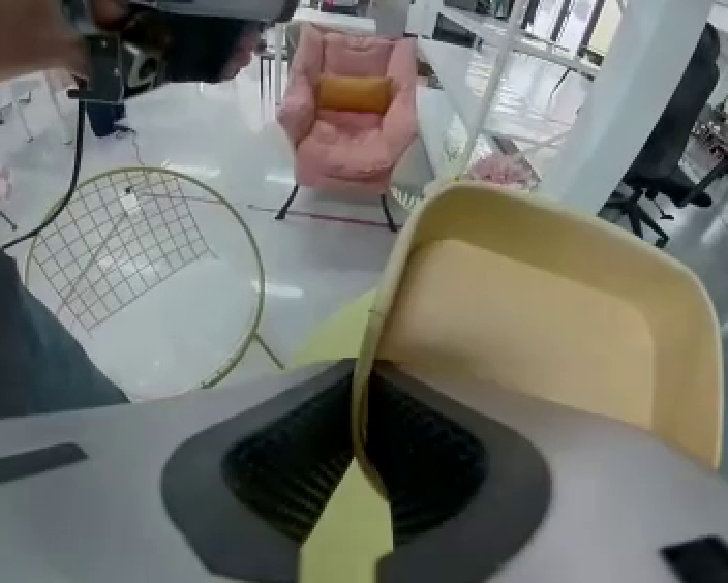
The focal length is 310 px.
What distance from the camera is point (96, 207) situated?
147.0 cm

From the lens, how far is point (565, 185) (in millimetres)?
1208

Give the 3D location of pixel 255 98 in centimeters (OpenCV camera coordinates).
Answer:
(-101.7, -171.2, 238.0)

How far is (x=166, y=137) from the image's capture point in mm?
1907

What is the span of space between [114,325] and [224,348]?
28.7 cm

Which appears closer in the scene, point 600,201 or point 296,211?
point 600,201

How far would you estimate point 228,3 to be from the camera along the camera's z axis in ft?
0.370

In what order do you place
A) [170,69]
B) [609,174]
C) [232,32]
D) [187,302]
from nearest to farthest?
[232,32] → [170,69] → [187,302] → [609,174]

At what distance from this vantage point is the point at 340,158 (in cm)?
129.2

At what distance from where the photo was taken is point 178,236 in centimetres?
144.3

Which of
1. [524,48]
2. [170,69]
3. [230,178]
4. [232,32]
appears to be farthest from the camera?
[230,178]

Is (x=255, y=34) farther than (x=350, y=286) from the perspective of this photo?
No

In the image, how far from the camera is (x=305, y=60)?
1258mm

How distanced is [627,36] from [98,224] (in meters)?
2.678

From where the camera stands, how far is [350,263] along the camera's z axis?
60.92 inches

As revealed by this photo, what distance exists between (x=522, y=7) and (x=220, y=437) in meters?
1.422

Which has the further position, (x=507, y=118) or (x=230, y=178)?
(x=230, y=178)

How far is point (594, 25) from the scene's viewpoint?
358.4cm

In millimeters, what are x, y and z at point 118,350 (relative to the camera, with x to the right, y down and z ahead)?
(-565, 165, 640)

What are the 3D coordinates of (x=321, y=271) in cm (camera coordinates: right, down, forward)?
(-20.4, -9.1, 149.6)

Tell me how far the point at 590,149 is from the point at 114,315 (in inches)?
68.18

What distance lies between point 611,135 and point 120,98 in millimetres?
1498

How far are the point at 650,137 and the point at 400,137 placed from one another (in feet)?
3.795
